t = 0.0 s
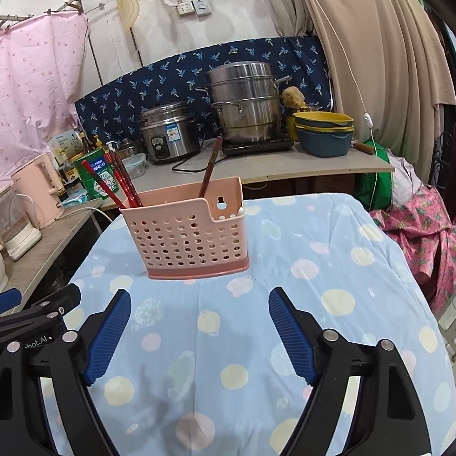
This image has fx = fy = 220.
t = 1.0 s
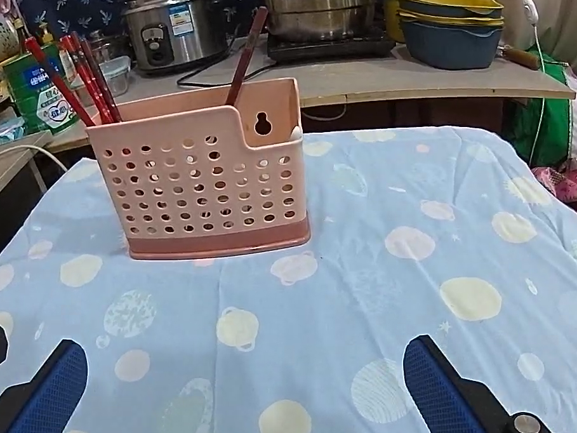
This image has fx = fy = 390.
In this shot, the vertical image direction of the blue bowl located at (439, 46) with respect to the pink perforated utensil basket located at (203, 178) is up.
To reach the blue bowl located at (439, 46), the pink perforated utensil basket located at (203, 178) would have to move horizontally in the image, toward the right.
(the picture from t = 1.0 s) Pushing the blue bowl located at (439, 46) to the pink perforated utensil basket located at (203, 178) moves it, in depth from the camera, closer
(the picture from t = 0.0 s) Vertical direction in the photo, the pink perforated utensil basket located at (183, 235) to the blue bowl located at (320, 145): up.
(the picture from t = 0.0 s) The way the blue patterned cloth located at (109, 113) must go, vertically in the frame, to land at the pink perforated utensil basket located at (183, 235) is down.
